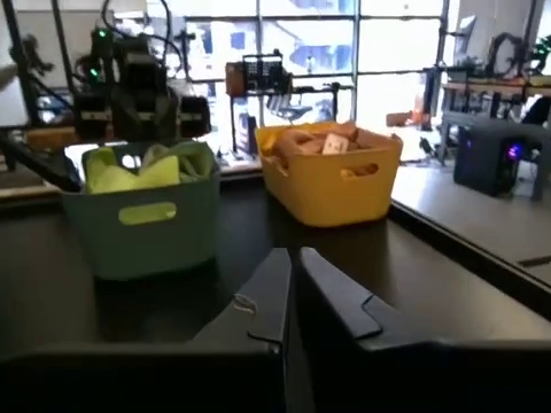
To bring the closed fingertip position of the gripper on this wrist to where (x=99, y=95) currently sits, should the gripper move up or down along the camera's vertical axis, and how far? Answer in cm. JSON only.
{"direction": "up", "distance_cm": 17.3}

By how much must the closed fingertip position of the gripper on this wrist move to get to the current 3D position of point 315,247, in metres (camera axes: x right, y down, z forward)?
(0.047, 0.037, 0.408)

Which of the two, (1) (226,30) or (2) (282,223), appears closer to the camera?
(2) (282,223)

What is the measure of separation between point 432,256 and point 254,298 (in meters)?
0.462

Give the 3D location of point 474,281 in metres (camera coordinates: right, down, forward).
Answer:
(0.226, 0.085, 0.429)

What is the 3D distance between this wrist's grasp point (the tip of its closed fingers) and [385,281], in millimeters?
350

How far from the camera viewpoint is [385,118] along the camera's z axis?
420.4 centimetres

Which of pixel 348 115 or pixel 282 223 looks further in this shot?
pixel 348 115

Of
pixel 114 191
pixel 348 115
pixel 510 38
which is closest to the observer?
pixel 114 191

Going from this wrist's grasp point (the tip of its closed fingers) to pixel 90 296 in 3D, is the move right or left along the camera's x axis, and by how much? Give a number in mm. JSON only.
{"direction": "left", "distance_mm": 218}

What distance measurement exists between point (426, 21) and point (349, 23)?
0.836m

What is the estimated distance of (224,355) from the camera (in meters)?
0.036

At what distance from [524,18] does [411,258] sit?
12.932 feet

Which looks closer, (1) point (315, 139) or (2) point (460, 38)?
(1) point (315, 139)

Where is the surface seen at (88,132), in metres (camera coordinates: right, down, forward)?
(-0.267, -0.106, 0.525)

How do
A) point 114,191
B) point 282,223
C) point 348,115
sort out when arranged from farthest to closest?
point 348,115
point 282,223
point 114,191

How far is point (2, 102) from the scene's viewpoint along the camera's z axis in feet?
8.057

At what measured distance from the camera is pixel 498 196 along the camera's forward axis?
3016 mm

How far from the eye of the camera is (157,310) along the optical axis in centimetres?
39.0

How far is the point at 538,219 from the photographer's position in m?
2.588

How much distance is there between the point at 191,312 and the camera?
0.385 meters

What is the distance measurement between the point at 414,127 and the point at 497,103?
3.086 ft

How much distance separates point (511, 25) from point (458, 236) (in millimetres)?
3903

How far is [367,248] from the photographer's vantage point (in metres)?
0.510

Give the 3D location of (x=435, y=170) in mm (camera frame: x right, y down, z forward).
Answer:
(1586, -358, 3755)

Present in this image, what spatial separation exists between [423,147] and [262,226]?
3.701 m

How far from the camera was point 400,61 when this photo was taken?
13.268 ft
